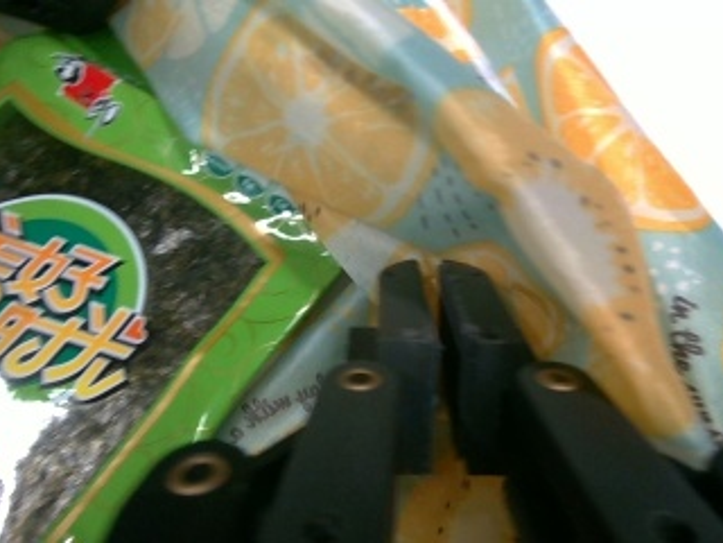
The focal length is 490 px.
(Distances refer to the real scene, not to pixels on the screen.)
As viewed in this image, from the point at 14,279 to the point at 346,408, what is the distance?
9.3cm

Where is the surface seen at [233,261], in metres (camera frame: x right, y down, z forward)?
(-0.029, -0.002, 0.114)

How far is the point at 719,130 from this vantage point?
151 mm

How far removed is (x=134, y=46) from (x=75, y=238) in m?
0.053

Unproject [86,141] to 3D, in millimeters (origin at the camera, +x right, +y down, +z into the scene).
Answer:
(-67, -32, 124)

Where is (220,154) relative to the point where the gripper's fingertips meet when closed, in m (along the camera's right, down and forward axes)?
(-0.046, -0.033, 0.002)

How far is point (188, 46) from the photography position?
0.119 metres

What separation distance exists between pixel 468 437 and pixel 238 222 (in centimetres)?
7.2

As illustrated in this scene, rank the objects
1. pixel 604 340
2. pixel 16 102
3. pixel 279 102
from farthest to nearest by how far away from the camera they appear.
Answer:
pixel 16 102 → pixel 279 102 → pixel 604 340

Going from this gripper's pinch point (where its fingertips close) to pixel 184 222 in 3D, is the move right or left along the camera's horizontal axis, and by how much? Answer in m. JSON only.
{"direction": "left", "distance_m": 0.056}

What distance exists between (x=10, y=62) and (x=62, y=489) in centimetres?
10.5

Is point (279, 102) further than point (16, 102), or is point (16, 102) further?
point (16, 102)

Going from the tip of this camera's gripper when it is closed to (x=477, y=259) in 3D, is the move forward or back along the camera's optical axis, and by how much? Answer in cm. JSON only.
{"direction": "back", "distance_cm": 2.2}

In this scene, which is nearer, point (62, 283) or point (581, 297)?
point (581, 297)

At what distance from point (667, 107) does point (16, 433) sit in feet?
0.644

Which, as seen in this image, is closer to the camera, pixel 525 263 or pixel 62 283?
pixel 525 263

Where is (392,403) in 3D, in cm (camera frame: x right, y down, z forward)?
(0.4, 1.7, 6.3)

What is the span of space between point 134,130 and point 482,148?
89 millimetres

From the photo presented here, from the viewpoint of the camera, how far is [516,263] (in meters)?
0.084

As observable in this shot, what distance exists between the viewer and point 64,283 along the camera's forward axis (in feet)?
0.372

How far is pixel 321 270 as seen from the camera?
3.86 inches

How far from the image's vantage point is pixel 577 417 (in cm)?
6.0

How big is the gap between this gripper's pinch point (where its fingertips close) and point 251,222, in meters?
0.044

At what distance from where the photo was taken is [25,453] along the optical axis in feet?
0.330

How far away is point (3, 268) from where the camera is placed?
0.375ft

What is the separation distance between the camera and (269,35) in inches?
4.49

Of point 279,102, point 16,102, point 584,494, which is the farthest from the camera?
point 16,102
